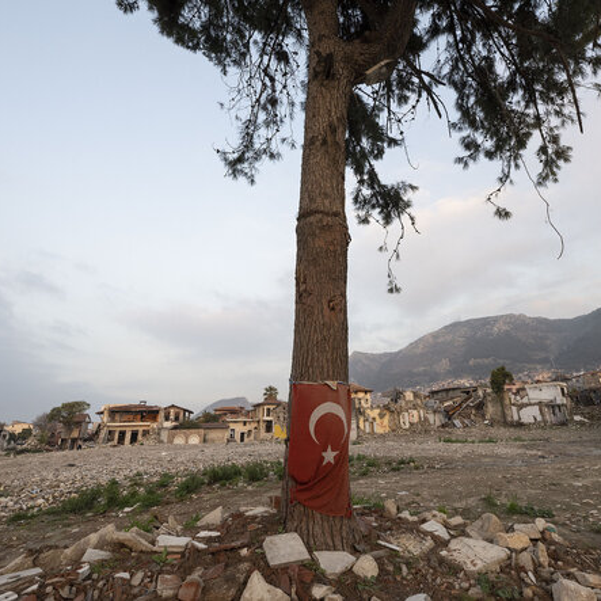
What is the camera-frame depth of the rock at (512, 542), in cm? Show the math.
Edges: (495, 543), (530, 540)
Physical span parallel to the image plane ~ 28.2 cm
Span in pixels = sqrt((530 - 495)**2 + (543 - 540)**2) = 35 px
Focal length ~ 360 px
Depth = focal length * physical span / span in pixels = 360 * 28.2 / 35 = 290.1 cm
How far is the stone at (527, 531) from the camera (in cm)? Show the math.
Edges: (513, 531), (540, 531)
Physical span parallel to the image plane ~ 23.1 cm
Span in pixels = 540 - 513 = 27 px
Depth = focal length * physical span / span in pixels = 360 * 23.1 / 27 = 308.0 cm
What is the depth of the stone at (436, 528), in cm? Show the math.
Edges: (420, 525), (450, 539)
Physical span parallel to the image plane ~ 28.7 cm
Span in pixels = sqrt((450 - 420)**2 + (539 - 525)**2) = 33 px
Depth = focal length * physical span / span in pixels = 360 * 28.7 / 33 = 313.1 cm
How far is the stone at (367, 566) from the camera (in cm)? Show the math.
Edges: (351, 568), (379, 568)
Physical span parallel to the image plane ~ 17.8 cm
Span in pixels = 379 - 351 = 28 px
Depth = focal length * physical span / span in pixels = 360 * 17.8 / 28 = 228.9 cm
